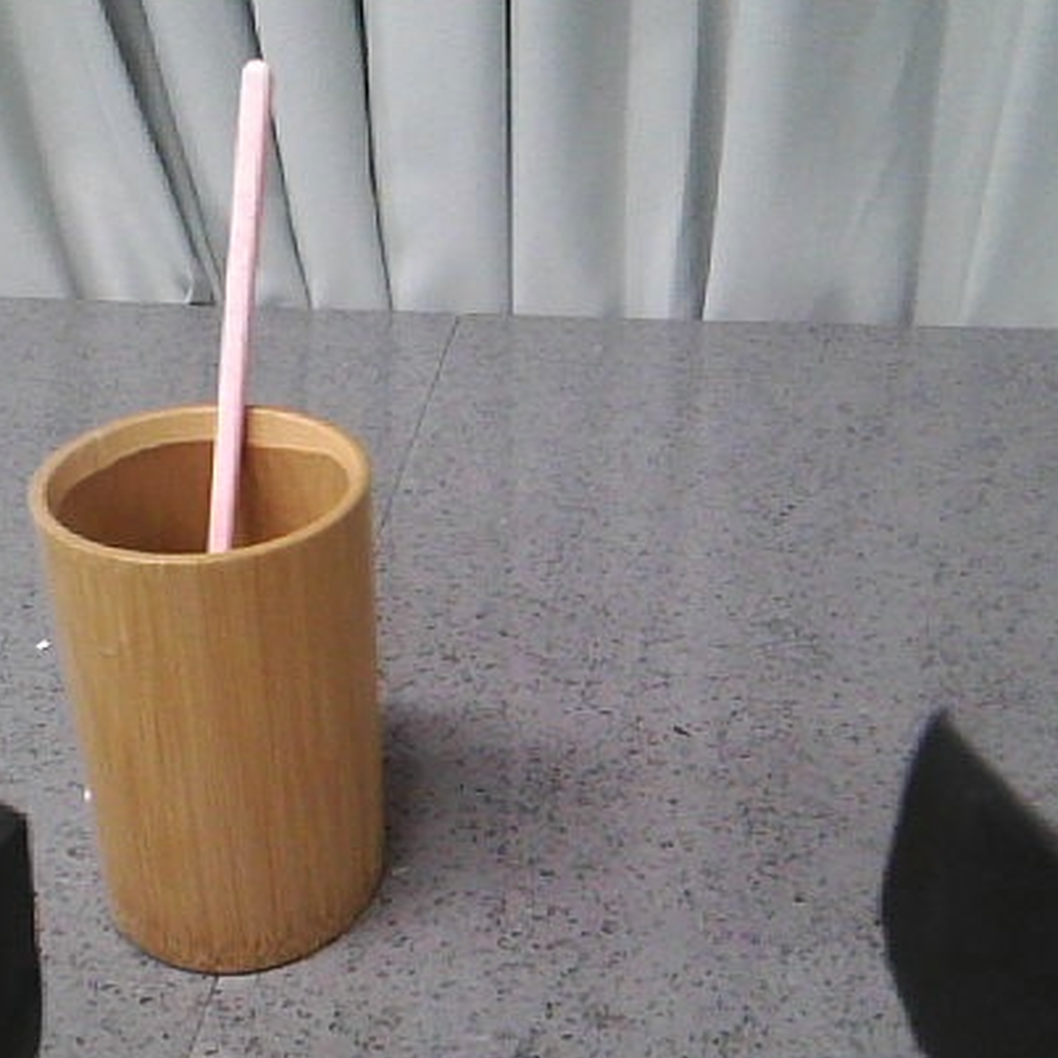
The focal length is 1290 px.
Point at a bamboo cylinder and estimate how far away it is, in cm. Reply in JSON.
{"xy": [219, 669], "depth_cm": 29.4}
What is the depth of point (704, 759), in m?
0.414
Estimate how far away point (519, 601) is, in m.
0.494
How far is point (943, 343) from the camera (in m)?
0.691
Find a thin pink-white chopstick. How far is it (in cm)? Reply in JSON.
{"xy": [256, 77], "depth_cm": 33.6}
